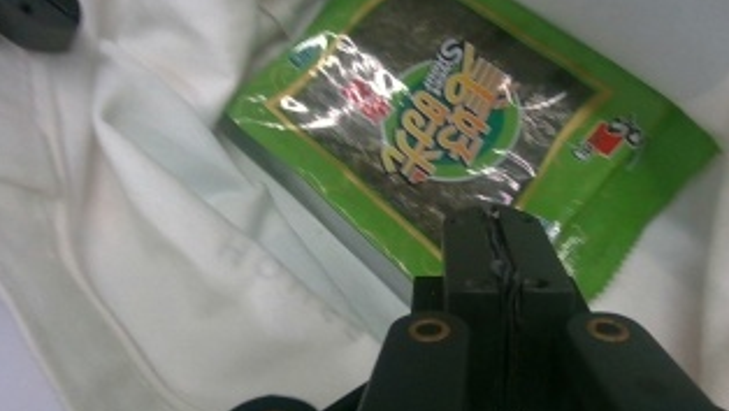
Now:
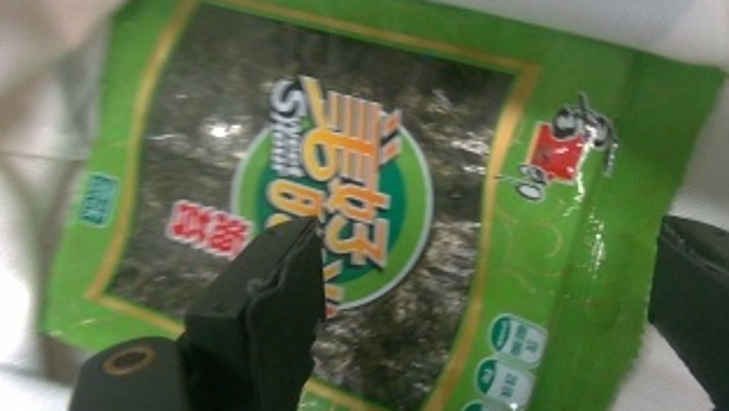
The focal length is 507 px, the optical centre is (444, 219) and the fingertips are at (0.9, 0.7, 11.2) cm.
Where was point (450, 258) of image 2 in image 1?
[513, 174]
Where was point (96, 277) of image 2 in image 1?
[279, 96]
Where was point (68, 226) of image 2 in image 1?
[278, 59]
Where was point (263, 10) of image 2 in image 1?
out of view
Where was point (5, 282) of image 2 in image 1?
[227, 69]
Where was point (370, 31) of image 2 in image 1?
[520, 33]
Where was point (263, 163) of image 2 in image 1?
[418, 79]
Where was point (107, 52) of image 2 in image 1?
out of view
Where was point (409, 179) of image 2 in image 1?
[507, 123]
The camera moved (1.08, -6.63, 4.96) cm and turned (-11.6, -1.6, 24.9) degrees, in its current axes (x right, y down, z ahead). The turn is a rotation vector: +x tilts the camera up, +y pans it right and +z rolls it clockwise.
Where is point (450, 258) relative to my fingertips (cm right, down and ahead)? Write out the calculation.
In image 1: (513, 174)
Lens distortion: small
Without the rotation = (513, 174) rotated by (11.6, 1.6, -24.9) degrees = (481, 40)
Parallax in y = 40 - 258 = -218 px
Pixels from centre = 40 - 219 = -179 px
Depth = (focal length * move down - pixels from centre * move ahead) / parallax = (507 * (-6.63) - (-179) * 4.96) / (-218) = (-3361.41 - (-887.84)) / (-218) = -2473.57 / (-218) = 11.3 cm
Right of the camera = (x - centre x) * depth / focal length = (450 - 444) * 11.3 / 507 = 0.1 cm
Down from the camera = (y - centre y) * depth / focal length = (258 - 219) * 11.3 / 507 = 0.9 cm
Offset = (right, down, depth) - fingertips = (0.1, 0.9, 11.3) - (0.9, 0.7, 11.2) = (-0.8, 0.2, 0.1) cm
Between the fingers? yes
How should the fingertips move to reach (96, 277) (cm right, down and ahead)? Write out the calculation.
In image 1: (279, 96)
Lens distortion: small
Without the rotation = (279, 96) rotated by (11.6, 1.6, -24.9) degrees = (225, 70)
Parallax in y = 70 - 277 = -207 px
Pixels from centre = 70 - 219 = -149 px
Depth = (focal length * move down - pixels from centre * move ahead) / parallax = (507 * (-6.63) - (-149) * 4.96) / (-207) = (-3361.41 - (-739.04)) / (-207) = -2622.37 / (-207) = 12.7 cm
Right of the camera = (x - centre x) * depth / focal length = (96 - 444) * 12.7 / 507 = -8.7 cm
Down from the camera = (y - centre y) * depth / focal length = (277 - 219) * 12.7 / 507 = 1.5 cm
Offset = (right, down, depth) - fingertips = (-8.7, 1.5, 12.7) - (0.9, 0.7, 11.2) = (-9.6, 0.8, 1.5) cm
Between the fingers? no
